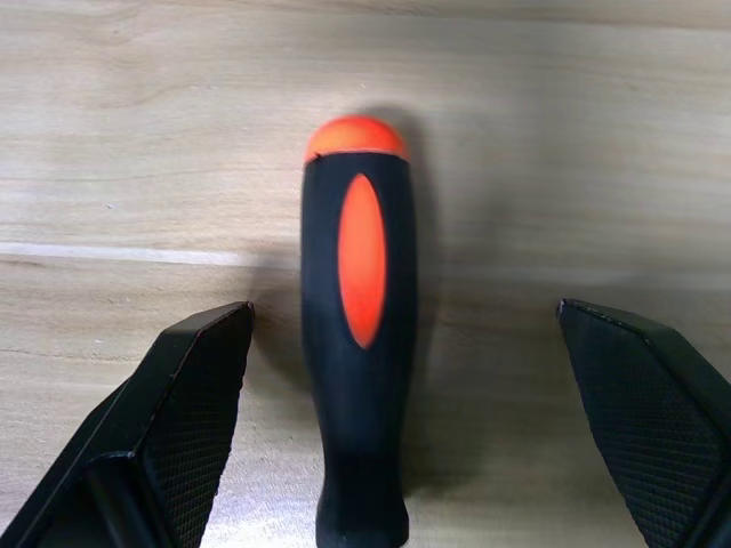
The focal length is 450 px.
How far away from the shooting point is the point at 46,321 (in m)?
0.112

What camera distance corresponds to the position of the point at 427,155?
0.371 feet

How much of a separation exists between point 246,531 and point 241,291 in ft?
0.181

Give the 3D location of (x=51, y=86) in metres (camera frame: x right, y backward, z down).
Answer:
(-0.086, -0.122, -0.052)

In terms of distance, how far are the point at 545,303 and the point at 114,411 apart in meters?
0.091

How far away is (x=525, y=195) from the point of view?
111mm

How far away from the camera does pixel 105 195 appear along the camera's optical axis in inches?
4.52

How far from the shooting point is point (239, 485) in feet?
0.334

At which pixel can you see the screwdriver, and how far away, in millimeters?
(356, 330), 89 millimeters

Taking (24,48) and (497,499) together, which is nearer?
(497,499)

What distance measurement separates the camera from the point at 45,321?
0.366ft

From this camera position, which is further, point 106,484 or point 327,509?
point 327,509

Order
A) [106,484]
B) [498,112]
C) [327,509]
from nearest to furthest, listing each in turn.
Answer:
[106,484]
[327,509]
[498,112]

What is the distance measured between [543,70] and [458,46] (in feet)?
0.076

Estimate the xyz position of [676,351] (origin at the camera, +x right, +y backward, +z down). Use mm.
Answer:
(49, -70, 12)

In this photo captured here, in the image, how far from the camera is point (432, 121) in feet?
0.377

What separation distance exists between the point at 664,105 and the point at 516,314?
0.068m

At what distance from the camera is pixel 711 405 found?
0.060 m
